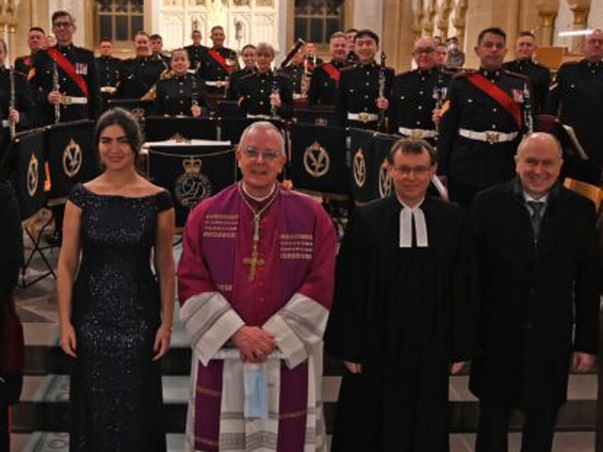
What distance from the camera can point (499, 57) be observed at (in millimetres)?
5462

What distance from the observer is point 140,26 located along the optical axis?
2156cm

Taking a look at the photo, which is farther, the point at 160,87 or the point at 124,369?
the point at 160,87

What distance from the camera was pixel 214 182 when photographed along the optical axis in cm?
608

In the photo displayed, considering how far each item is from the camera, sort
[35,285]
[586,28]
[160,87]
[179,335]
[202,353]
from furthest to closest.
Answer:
[586,28], [160,87], [35,285], [179,335], [202,353]

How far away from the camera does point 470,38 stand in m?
15.0

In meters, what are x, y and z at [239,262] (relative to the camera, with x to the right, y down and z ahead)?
(-0.25, 0.14, 3.06)

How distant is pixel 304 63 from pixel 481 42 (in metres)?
5.87

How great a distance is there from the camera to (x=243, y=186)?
3076 millimetres

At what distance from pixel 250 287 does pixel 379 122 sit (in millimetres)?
4301

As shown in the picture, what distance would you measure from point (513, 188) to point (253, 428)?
4.77 feet

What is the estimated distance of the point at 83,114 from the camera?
7.46 metres

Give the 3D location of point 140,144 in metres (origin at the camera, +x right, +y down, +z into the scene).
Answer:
(-0.66, -0.33, 3.21)

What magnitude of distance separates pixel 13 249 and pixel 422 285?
5.48 feet

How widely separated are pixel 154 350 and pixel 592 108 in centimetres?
481

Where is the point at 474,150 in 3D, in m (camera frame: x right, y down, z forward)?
(1.16, -0.52, 5.54)

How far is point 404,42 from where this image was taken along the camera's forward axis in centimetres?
2174

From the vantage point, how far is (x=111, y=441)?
11.0 ft

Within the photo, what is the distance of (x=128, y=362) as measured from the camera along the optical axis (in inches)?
127

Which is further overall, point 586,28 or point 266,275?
point 586,28

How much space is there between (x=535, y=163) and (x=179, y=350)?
224cm

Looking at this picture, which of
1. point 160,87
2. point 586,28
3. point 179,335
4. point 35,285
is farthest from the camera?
point 586,28

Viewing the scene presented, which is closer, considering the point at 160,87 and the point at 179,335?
the point at 179,335
